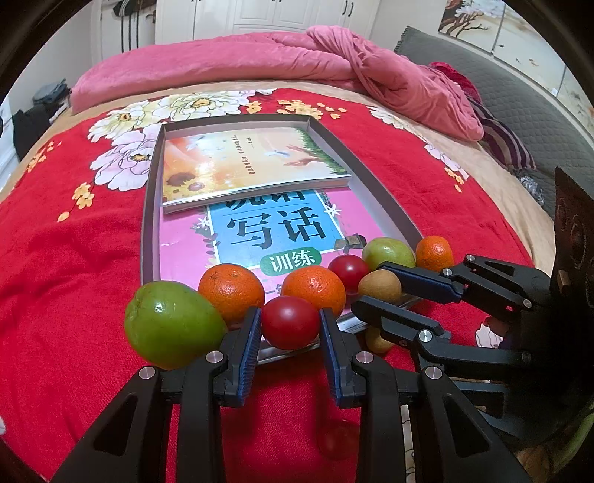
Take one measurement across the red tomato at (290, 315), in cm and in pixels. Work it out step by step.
Real span ≈ 2.7 cm
Edges: (290, 296), (290, 349)
Span in the image = 349 − 296 = 53 px
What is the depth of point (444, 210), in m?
0.275
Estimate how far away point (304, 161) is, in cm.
25.3
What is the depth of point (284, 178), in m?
0.224
